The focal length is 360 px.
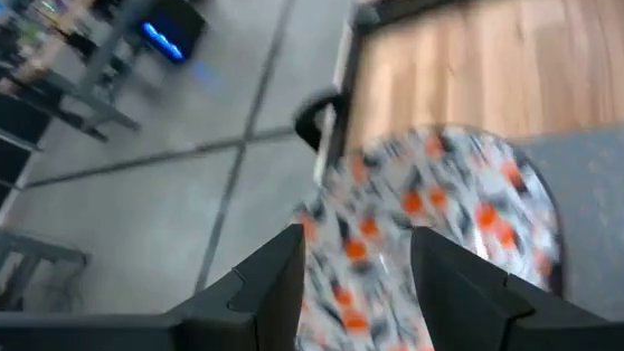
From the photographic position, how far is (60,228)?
2.925m

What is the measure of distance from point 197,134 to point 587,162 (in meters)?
2.282

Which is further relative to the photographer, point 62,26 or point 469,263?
point 62,26

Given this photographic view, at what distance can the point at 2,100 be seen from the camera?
11.508ft

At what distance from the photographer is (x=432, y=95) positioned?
46.7cm

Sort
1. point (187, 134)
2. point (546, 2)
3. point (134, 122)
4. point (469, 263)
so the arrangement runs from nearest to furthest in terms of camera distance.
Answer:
point (469, 263)
point (546, 2)
point (187, 134)
point (134, 122)

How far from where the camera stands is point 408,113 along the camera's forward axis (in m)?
0.474

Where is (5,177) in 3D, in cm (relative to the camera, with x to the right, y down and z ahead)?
(-292.8, 1.8, 359.4)

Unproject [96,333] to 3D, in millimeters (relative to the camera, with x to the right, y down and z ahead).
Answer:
(-20, 15, 35)

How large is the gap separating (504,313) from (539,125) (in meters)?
0.388

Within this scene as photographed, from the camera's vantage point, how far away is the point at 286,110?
193.7 cm

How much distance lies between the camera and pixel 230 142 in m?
2.108

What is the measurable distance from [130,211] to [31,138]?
84.34 inches

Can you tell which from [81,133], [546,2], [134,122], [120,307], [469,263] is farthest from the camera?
[81,133]

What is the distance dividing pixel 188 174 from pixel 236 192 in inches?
20.31

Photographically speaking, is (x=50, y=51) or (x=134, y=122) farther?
(x=134, y=122)

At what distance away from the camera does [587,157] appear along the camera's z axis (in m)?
0.339

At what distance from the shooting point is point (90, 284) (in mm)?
2290

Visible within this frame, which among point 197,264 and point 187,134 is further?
point 187,134

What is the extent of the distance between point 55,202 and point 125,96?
111.8cm

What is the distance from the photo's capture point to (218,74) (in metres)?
2.609

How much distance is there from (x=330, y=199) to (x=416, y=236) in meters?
0.089

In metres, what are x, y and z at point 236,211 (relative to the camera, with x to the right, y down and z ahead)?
(-0.365, 0.178, 1.788)
